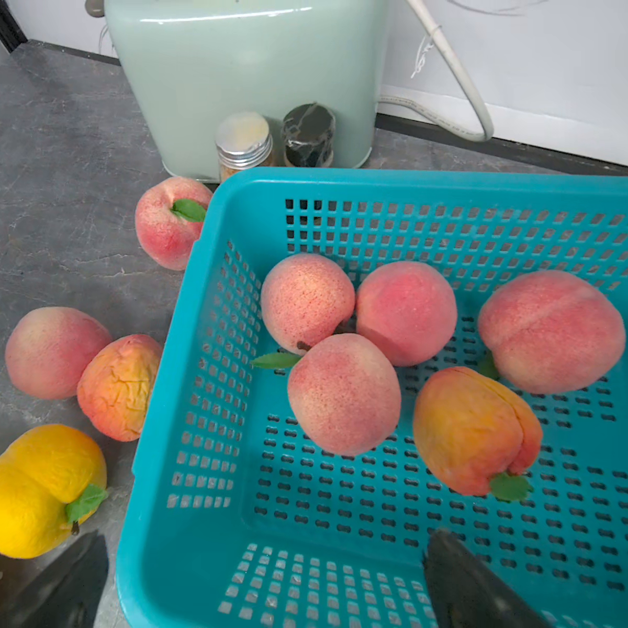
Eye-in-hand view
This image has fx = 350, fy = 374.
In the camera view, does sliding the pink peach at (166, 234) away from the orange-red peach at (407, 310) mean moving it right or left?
left
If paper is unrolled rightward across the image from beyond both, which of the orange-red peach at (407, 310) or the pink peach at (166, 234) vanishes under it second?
the orange-red peach
